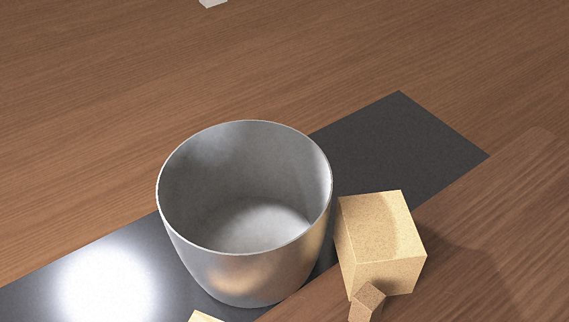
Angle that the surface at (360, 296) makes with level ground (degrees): 1
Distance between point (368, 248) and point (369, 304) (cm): 5
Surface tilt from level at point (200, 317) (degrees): 0
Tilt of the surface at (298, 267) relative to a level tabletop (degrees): 86
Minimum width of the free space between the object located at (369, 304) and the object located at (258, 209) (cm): 5
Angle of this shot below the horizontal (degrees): 47
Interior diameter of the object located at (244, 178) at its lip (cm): 16
